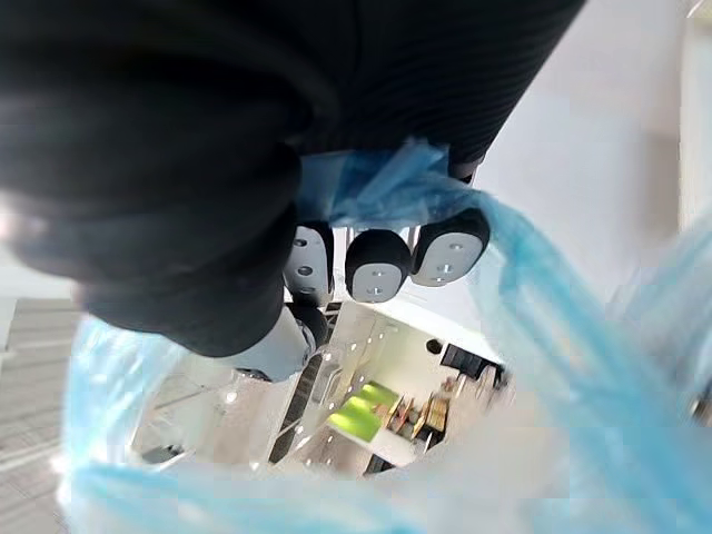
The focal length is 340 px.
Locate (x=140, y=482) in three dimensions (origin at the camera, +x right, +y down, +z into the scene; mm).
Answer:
(-67, 66, 112)

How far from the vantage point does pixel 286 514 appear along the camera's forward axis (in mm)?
108

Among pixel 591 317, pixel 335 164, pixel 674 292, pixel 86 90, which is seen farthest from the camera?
pixel 674 292

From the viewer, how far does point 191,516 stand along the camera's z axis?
109mm

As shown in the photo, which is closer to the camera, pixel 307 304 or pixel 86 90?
pixel 86 90

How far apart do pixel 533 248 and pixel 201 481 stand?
134 mm

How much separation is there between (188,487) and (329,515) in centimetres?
4.6

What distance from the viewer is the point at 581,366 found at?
104 mm

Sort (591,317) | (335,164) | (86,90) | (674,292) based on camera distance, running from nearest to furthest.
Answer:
1. (86,90)
2. (335,164)
3. (591,317)
4. (674,292)

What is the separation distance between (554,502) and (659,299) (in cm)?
10.3

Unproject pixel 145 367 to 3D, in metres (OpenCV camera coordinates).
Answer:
(-0.070, 0.030, 0.118)

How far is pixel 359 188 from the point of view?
0.302 ft

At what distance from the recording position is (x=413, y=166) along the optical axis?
0.266 feet

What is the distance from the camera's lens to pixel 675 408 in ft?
0.28

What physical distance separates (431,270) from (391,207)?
0.03m

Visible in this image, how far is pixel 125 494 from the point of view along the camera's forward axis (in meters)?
0.11

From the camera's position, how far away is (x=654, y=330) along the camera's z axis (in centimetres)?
14.0

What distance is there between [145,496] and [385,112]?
0.438 feet

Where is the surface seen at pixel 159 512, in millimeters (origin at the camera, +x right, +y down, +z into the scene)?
(-60, 74, 109)

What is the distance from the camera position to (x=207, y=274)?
0.06 m

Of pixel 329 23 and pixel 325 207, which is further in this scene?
pixel 325 207

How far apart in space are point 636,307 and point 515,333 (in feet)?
0.24
